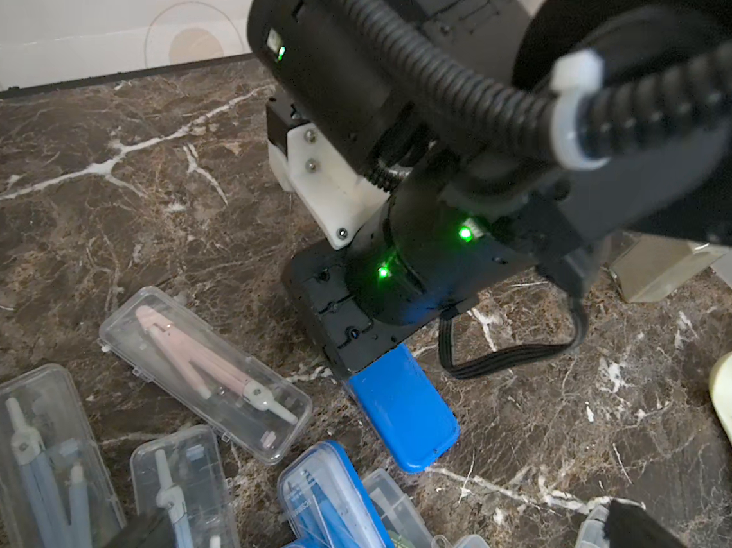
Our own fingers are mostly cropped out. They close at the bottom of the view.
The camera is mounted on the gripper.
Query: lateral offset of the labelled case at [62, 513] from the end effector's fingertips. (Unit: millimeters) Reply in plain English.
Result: The lateral move that lines the hand up with the labelled case at [62, 513] is 170 mm to the left.
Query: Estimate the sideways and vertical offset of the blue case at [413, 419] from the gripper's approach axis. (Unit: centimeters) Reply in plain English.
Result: In the gripper frame, pointing the fingers straight at the blue case at [413, 419] calls for a shift of 1.6 cm to the right and 11.1 cm down.
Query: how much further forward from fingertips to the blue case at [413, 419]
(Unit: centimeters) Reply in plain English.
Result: Only counting the approach direction, the blue case at [413, 419] is forward of the fingertip plane by 15.2 cm.
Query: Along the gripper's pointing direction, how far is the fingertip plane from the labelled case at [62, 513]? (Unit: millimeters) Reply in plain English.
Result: In the pointing direction, the distance still to close between the jaws and the labelled case at [62, 513] is 88 mm.
